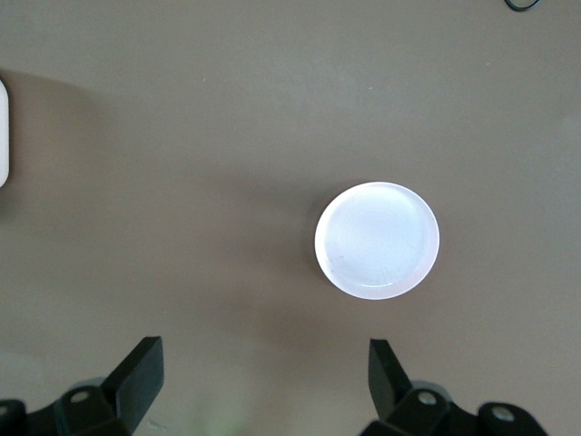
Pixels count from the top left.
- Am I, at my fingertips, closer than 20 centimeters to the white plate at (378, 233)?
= No.
